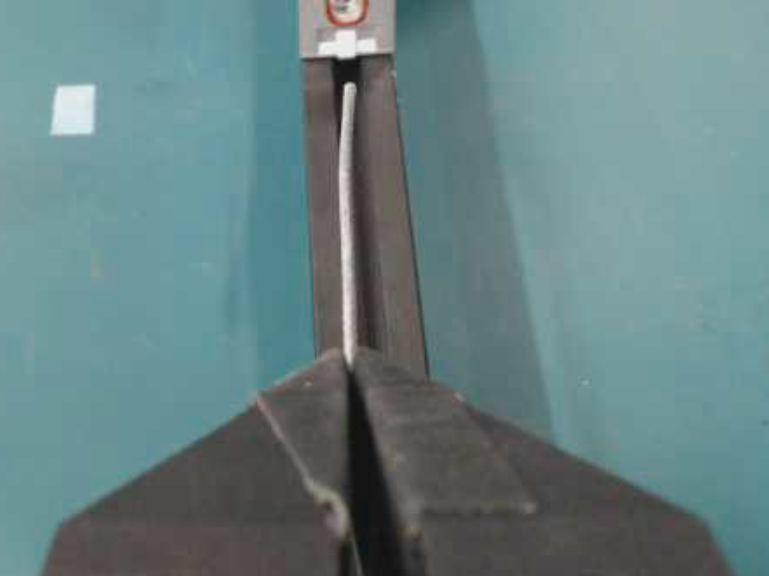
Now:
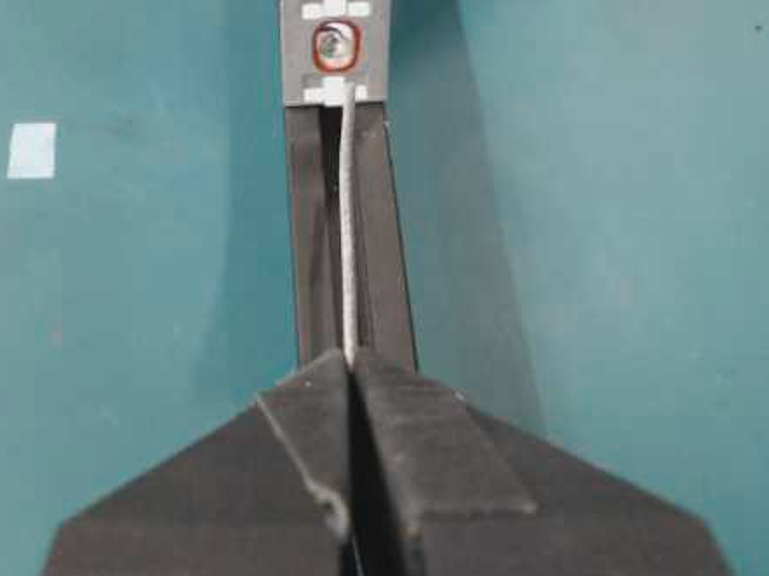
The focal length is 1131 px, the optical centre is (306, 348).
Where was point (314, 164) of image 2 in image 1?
[327, 110]
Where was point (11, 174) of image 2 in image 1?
[54, 130]
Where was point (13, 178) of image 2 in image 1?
[55, 134]
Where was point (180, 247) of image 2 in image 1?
[207, 194]
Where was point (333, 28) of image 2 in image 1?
out of view
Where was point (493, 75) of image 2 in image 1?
[497, 39]
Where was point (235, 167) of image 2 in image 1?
[258, 123]
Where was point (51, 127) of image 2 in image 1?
[91, 88]
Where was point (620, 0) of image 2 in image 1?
out of view
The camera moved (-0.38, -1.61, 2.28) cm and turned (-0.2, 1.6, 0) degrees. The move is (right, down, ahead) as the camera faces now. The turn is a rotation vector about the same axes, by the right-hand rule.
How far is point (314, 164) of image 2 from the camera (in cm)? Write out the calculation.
Match in image 1: (327, 110)
Lens distortion: small
Without the rotation = (327, 110) rotated by (0.2, -1.6, 0) degrees = (295, 106)
Shift in y = 106 - 164 = -58 px
Pixels from centre = 106 - 348 = -242 px
Depth = (focal length * move down - pixels from centre * move ahead) / shift = (1131 * (-1.61) - (-242) * 2.28) / (-58) = (-1820.91 - (-551.76)) / (-58) = -1269.15 / (-58) = 21.9 cm
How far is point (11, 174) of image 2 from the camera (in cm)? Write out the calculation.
Match in image 1: (54, 130)
Lens distortion: small
Without the rotation = (54, 130) rotated by (0.2, -1.6, 0) degrees = (20, 124)
Shift in y = 124 - 174 = -50 px
Pixels from centre = 124 - 348 = -224 px
Depth = (focal length * move down - pixels from centre * move ahead) / shift = (1131 * (-1.61) - (-224) * 2.28) / (-50) = (-1820.91 - (-510.72)) / (-50) = -1310.19 / (-50) = 26.2 cm
